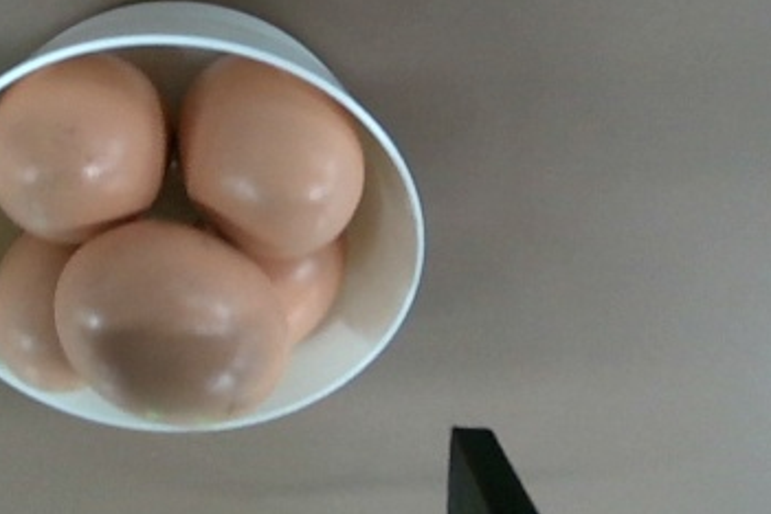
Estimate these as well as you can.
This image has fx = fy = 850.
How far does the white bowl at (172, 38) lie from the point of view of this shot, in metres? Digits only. 0.172
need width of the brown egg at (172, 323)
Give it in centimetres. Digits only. 5.1
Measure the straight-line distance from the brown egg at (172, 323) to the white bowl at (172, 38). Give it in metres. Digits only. 0.058
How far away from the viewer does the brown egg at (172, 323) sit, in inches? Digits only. 6.8
